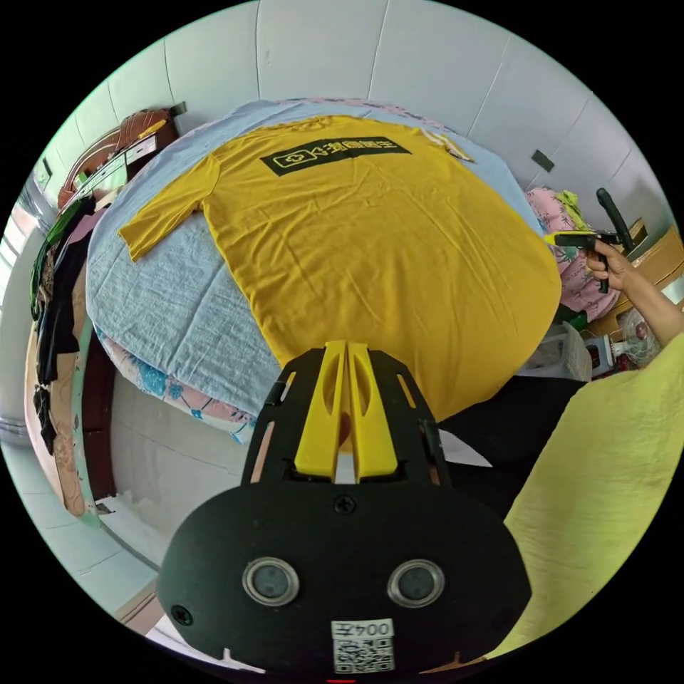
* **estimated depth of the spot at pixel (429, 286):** 27.4 cm
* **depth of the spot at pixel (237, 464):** 106.8 cm
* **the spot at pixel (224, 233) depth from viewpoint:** 26.3 cm
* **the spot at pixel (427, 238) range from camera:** 30.0 cm
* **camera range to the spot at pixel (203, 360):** 21.9 cm
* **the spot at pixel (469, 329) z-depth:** 26.3 cm
